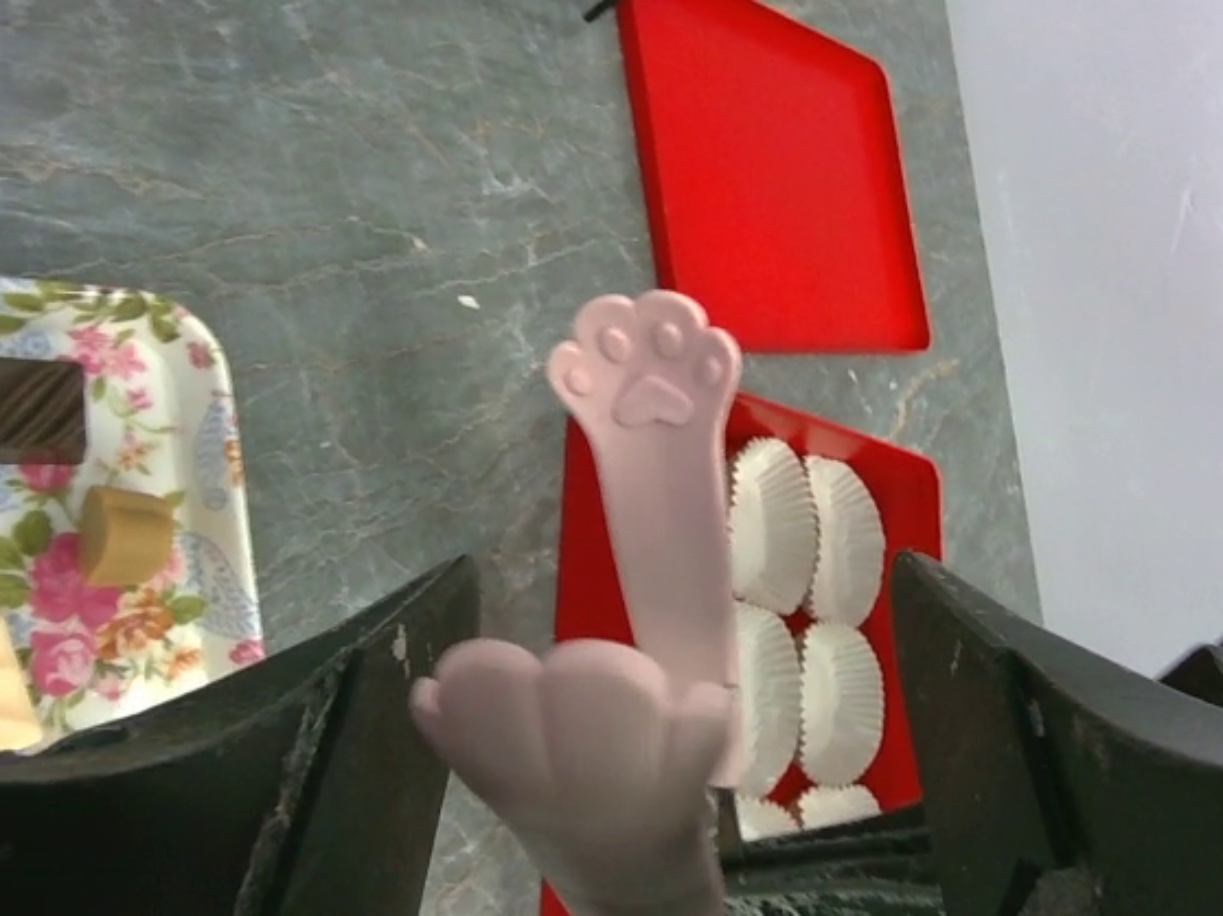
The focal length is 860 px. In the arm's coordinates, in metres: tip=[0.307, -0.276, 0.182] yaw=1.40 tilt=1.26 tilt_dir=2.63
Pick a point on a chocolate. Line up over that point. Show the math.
Chocolate: pixel (29, 397)
Spot straight below the gripper: (681, 579)
Gap right in the picture ≈ -0.076 m
Gap up in the picture ≈ 0.051 m
Picture right, in the arm's axes = (cos(yaw), sin(yaw)) = (cos(1.40), sin(1.40)) = (0.170, 0.985)
Picture up, in the arm's axes = (-sin(yaw), cos(yaw)) = (-0.985, 0.170)
Move = gap right × picture right + gap up × picture up = -0.076 × (0.170, 0.985) + 0.051 × (-0.985, 0.170) = (-0.063, -0.066) m
New position = tip + move = (0.307, -0.276) + (-0.063, -0.066) = (0.244, -0.342) m
Distance to move = √((-0.063)² + (-0.066)²) = 0.091 m
Already lined up (within 0.02 m)? 0.091 ≥ 0.02, so no
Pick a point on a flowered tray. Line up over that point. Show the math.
Flowered tray: pixel (106, 649)
Spot straight below the gripper: (681, 579)
Gap right in the picture ≈ -0.047 m
Gap up in the picture ≈ -0.009 m
Picture right, in the arm's axes = (cos(yaw), sin(yaw)) = (cos(1.40), sin(1.40)) = (0.170, 0.985)
Picture up, in the arm's axes = (-sin(yaw), cos(yaw)) = (-0.985, 0.170)
Move = gap right × picture right + gap up × picture up = -0.047 × (0.170, 0.985) + (-0.009) × (-0.985, 0.170) = (0.001, -0.048) m
New position = tip + move = (0.307, -0.276) + (0.001, -0.048) = (0.308, -0.324) m
Distance to move = √(0.001² + (-0.048)²) = 0.048 m
Already lined up (within 0.02 m)? 0.048 ≥ 0.02, so no
